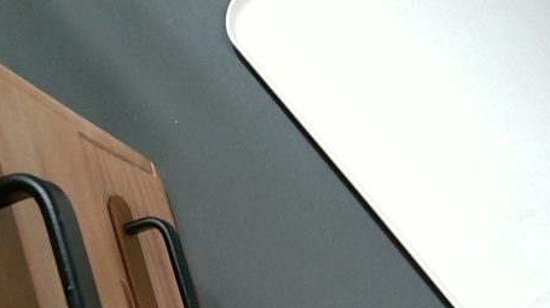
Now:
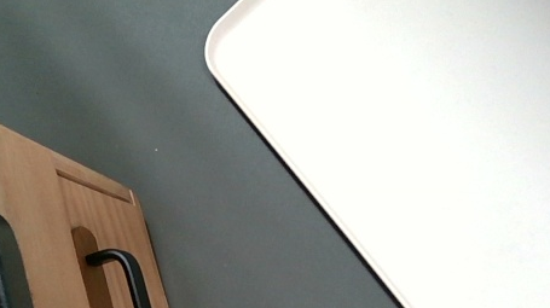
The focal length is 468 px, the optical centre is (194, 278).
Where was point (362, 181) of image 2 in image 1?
[383, 150]
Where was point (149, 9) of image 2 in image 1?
out of view
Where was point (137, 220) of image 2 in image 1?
[159, 192]
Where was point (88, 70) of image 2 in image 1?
[104, 41]
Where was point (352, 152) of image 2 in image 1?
[373, 121]
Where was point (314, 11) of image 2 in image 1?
out of view
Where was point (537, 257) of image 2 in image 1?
out of view
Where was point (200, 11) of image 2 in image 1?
out of view
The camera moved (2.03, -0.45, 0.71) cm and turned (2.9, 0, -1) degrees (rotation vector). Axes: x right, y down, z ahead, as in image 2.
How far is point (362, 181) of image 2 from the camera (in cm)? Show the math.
Match in image 1: (383, 150)
Lens distortion: small
Without the rotation = (383, 150) rotated by (-2.9, 0, 1) degrees = (383, 178)
Parallax in x = 383 - 362 = 21 px
Pixels from centre = 383 - 194 = 189 px
Depth = (focal length * move right - pixels from centre * move ahead) / parallax = (468 * 2.03 - 189 * 0.71) / 21 = (950.04 - 134.19) / 21 = 815.85 / 21 = 38.9 cm
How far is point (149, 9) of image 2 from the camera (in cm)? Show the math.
Match in image 1: out of view, so can't triangulate
Estimated depth: about 44.1 cm
